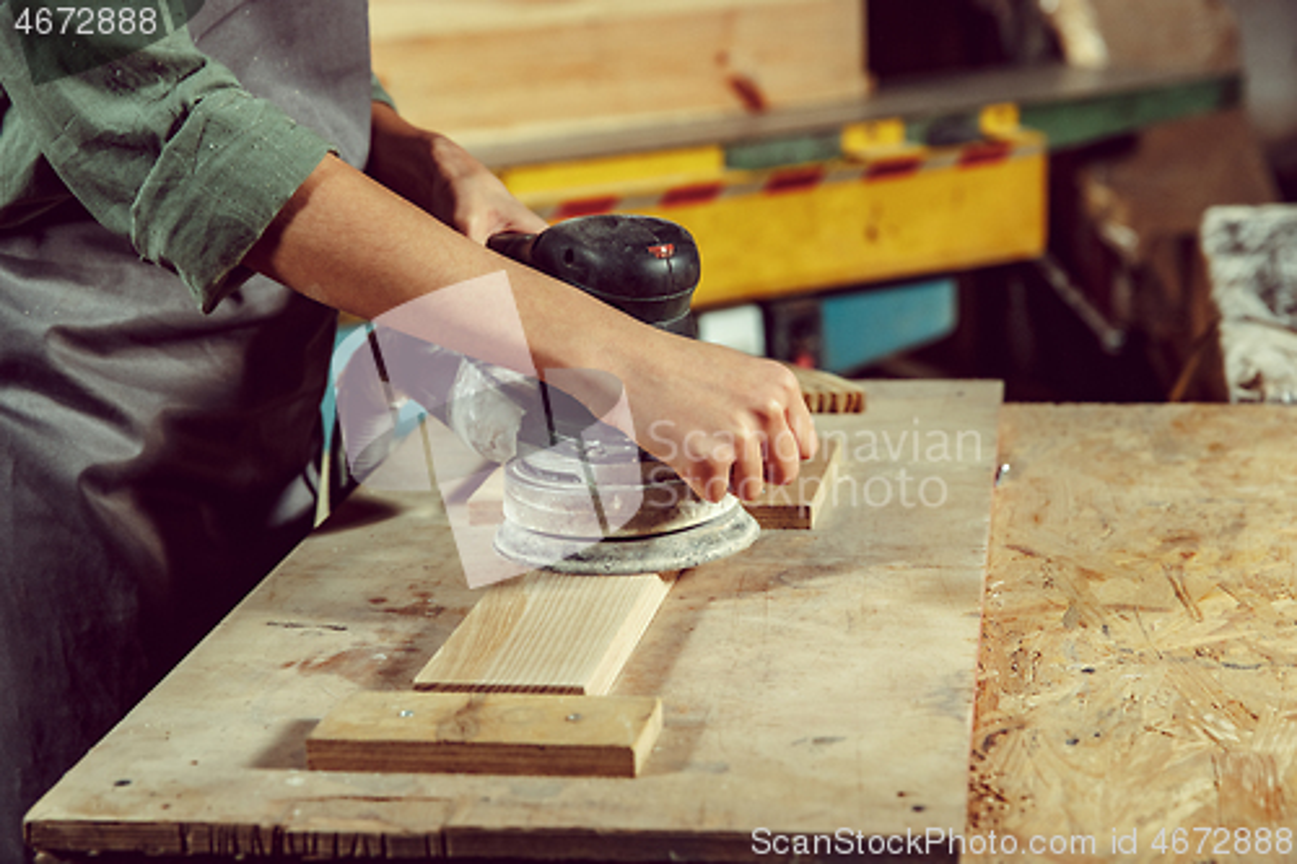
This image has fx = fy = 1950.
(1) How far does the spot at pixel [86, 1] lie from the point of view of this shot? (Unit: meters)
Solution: Around 1.105 m
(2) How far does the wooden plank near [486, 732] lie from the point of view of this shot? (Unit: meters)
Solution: Around 1.024 m
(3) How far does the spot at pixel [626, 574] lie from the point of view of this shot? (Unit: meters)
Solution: Around 1.213 m
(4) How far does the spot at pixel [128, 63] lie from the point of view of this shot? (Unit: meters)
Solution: Around 1.127 m
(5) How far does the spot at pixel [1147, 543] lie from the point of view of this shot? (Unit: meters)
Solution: Around 1.292 m
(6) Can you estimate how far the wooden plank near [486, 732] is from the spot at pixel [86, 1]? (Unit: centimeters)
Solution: Around 47.1 cm
